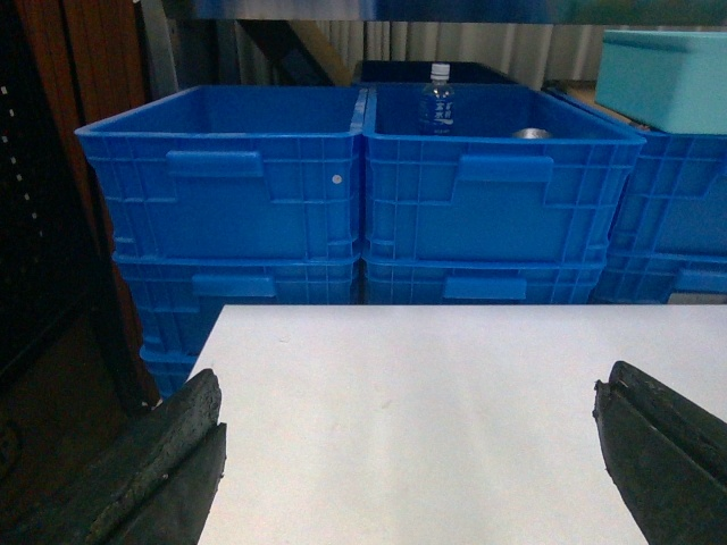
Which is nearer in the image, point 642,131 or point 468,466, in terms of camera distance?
point 468,466

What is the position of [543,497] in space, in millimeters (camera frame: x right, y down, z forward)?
(131, 166, 352)

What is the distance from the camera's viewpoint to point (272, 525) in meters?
0.33

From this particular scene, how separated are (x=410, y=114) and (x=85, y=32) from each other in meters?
0.58

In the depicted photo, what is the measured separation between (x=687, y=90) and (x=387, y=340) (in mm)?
428

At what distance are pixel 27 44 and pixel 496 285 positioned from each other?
86.0 centimetres

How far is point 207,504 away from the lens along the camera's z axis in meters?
0.10

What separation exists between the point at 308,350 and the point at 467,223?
0.24m

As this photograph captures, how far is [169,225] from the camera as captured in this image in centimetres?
54.2

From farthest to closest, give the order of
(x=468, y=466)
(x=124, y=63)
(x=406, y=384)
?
1. (x=124, y=63)
2. (x=406, y=384)
3. (x=468, y=466)

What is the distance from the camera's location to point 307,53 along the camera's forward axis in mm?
1253

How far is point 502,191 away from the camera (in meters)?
0.53

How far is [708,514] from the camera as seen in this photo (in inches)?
2.91

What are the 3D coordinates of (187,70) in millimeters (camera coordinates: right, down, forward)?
(-339, -391, 840)

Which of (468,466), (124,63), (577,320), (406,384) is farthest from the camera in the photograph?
(124,63)

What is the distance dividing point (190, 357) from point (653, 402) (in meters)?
0.65

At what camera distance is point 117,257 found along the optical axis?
567 mm

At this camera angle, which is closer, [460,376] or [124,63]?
[460,376]

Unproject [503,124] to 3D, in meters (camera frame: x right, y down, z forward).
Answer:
(0.252, -0.307, 0.883)

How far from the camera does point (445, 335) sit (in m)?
0.53

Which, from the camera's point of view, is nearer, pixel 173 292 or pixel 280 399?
pixel 280 399

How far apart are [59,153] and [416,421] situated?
835 millimetres

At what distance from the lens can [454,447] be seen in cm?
39.3
